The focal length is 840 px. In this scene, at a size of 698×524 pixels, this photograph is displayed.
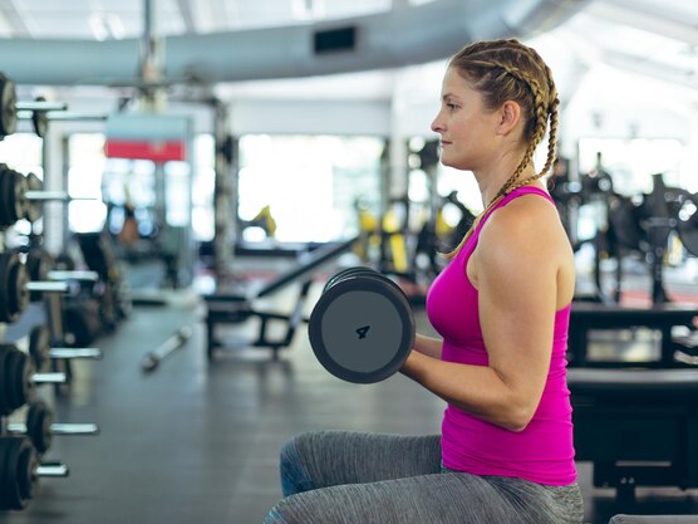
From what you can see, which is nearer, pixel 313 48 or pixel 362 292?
pixel 362 292

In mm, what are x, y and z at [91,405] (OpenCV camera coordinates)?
(-1041, 577, 3389)

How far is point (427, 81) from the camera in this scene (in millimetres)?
11002

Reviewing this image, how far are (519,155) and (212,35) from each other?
6414mm

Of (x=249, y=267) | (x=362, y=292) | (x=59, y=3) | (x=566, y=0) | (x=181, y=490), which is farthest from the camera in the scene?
(x=249, y=267)

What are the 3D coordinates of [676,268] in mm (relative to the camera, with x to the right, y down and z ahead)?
(3753, 72, 9603)

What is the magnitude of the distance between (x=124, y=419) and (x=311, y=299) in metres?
4.59

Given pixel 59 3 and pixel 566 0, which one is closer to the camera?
pixel 566 0

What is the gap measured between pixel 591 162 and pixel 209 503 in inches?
390

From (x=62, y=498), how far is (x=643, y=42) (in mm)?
7755

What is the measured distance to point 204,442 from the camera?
9.30 ft

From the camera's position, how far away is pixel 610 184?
19.2 ft

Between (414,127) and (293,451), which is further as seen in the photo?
(414,127)

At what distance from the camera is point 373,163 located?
465 inches

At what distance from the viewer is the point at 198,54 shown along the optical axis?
23.0 ft

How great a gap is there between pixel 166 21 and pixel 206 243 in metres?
2.94

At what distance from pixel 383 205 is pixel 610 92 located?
3361 mm

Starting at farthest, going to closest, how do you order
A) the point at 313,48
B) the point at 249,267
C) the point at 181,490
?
the point at 249,267, the point at 313,48, the point at 181,490

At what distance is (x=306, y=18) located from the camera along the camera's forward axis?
9081 millimetres

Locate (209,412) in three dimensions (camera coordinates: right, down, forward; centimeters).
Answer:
(-55, 59, 328)

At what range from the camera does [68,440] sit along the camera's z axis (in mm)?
2895

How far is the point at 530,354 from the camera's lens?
914 millimetres

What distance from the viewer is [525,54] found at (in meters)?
1.00
